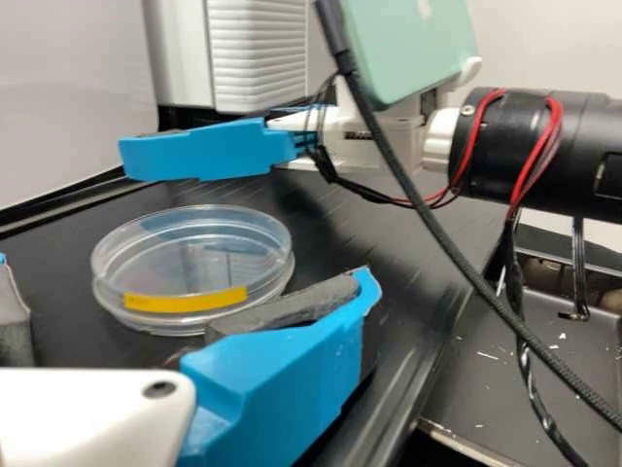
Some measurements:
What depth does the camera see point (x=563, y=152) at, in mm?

184

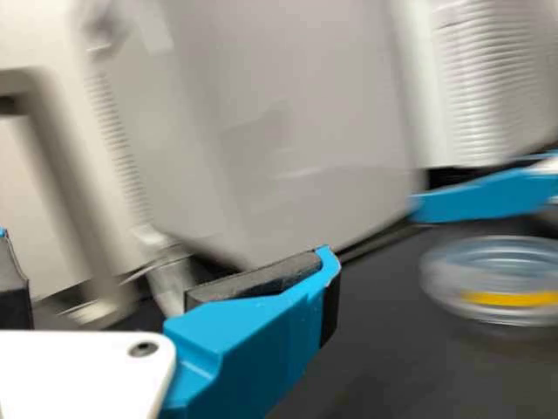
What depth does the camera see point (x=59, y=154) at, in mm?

317

